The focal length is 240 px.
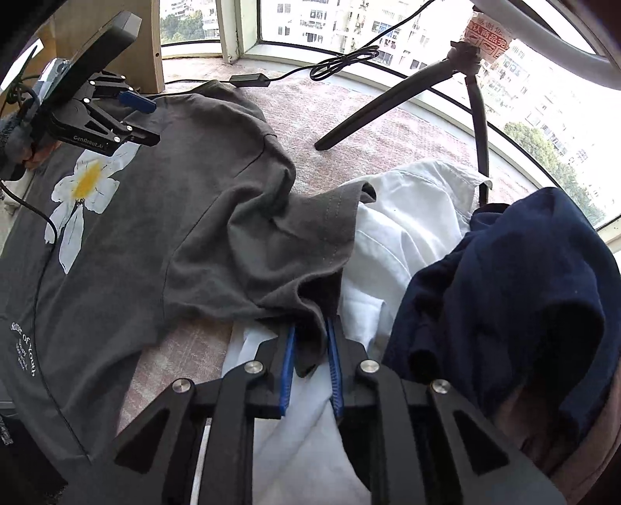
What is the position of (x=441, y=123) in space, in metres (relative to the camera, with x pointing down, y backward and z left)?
(-0.209, -0.282, -0.198)

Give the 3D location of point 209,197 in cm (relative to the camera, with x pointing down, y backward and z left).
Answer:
(-5.1, -17.8, 8.3)

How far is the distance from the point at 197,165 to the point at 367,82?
0.280m

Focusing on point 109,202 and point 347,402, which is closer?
point 347,402

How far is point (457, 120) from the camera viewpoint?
0.889 feet

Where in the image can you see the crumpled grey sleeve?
(280,249)

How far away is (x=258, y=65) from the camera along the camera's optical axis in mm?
294

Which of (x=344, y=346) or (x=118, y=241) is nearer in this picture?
(x=344, y=346)

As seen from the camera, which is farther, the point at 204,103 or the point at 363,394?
the point at 204,103

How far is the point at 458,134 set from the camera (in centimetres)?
28.1

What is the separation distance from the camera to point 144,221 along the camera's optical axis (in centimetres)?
17.3

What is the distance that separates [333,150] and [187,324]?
22.1 cm

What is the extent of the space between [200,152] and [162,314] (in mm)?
153

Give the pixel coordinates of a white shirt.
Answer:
(404, 233)

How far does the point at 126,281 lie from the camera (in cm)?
15.4

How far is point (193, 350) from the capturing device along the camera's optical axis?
0.156 metres

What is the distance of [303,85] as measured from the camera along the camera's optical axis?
0.280 meters

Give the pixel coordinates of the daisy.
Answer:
(84,183)

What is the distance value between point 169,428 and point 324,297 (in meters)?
0.090

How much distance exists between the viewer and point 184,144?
0.663ft

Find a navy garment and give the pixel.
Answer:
[516,295]
